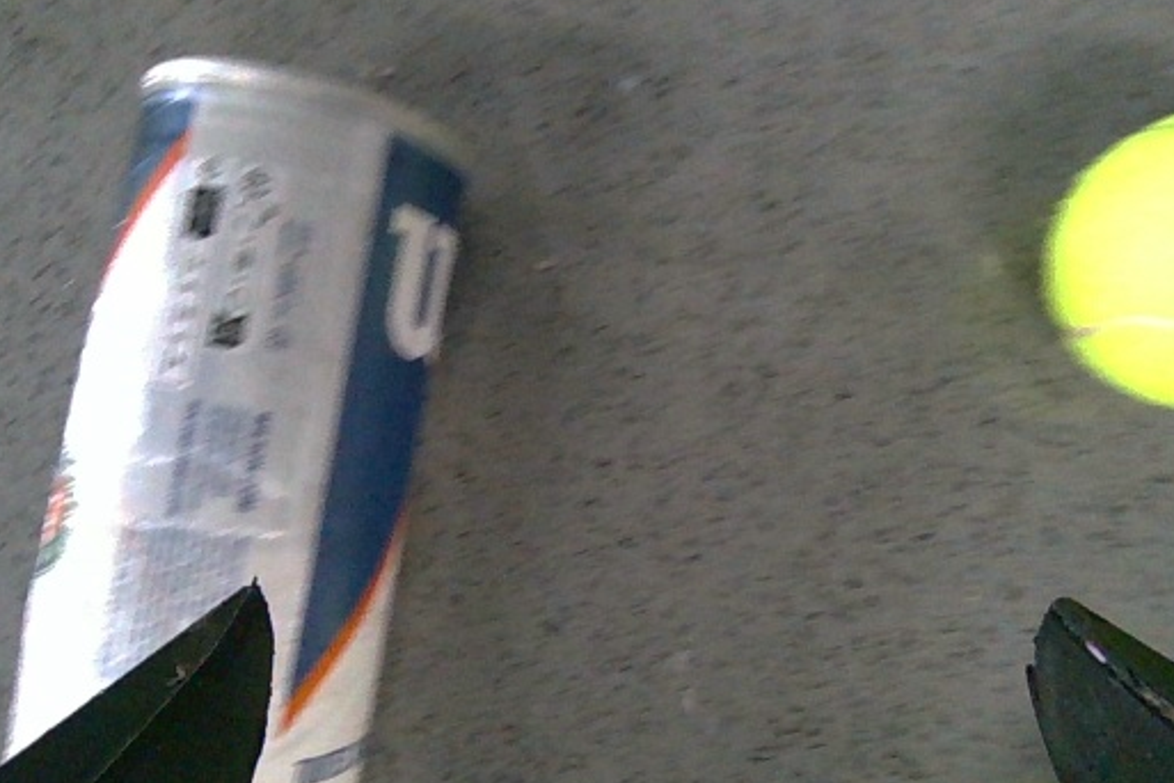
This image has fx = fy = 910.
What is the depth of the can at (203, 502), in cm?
19.0
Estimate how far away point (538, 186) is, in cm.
25.4
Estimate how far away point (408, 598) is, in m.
0.249
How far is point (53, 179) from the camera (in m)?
0.268
